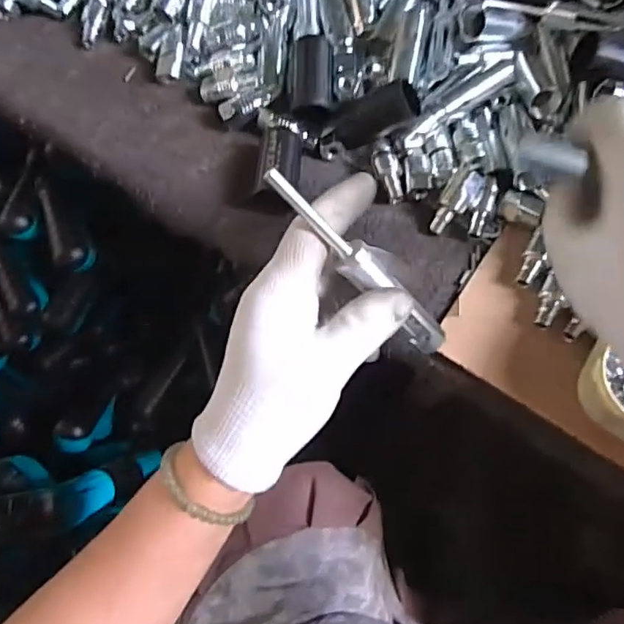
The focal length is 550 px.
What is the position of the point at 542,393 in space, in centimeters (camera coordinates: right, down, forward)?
(15.4, 5.4, 36.5)

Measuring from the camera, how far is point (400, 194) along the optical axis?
16.60 inches

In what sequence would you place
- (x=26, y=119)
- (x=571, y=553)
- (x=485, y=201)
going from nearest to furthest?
(x=485, y=201) → (x=26, y=119) → (x=571, y=553)

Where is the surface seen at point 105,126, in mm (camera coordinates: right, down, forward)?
(-170, -154, 457)

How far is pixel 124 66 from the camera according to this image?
482mm

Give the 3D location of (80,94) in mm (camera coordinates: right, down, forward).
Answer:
(-196, -185, 472)

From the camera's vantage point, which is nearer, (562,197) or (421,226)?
(562,197)

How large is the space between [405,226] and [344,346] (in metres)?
0.19

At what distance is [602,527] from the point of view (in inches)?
30.50

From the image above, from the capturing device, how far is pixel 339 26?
0.45m

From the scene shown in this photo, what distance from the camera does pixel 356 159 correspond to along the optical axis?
1.492 feet

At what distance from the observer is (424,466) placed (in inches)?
35.14

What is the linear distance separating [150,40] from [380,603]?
0.54 m

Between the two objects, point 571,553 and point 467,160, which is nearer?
point 467,160

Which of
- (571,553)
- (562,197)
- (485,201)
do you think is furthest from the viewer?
(571,553)

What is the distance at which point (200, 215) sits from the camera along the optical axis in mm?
430

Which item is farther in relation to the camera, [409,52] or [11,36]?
[11,36]

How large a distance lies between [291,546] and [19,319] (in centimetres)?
37.6

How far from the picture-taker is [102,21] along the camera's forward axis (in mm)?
486

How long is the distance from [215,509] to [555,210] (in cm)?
22.2

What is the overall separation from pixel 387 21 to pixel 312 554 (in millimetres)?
449

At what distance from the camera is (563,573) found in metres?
0.80

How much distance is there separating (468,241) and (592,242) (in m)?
0.18
